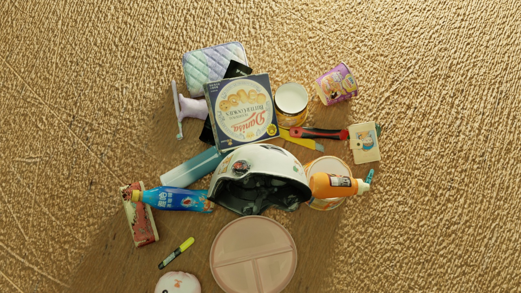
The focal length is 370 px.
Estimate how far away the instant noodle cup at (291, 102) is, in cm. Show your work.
Opposite edges: (288, 82), (288, 128)
Physical span across the view: about 13.3 cm
Apparent span = 128 - 82 = 46 px
Depth = focal length * physical span / apparent span = 370 * 13.3 / 46 = 107.0 cm
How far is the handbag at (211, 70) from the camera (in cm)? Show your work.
Opposite edges: (184, 76), (247, 62)
Physical span across the view: about 19.4 cm
Apparent span = sqrt((247 - 184)^2 + (76 - 62)^2) = 65 px
Depth = focal length * physical span / apparent span = 370 * 19.4 / 65 = 110.4 cm
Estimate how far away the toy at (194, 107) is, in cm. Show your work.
Opposite edges: (179, 112), (208, 112)
Physical span across the view: about 8.5 cm
Apparent span = 208 - 179 = 29 px
Depth = focal length * physical span / apparent span = 370 * 8.5 / 29 = 108.4 cm
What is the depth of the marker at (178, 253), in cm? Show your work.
Opposite edges: (158, 268), (194, 238)
Physical span across the view: about 12.9 cm
Apparent span = sqrt((194 - 158)^2 + (268 - 238)^2) = 47 px
Depth = focal length * physical span / apparent span = 370 * 12.9 / 47 = 101.6 cm
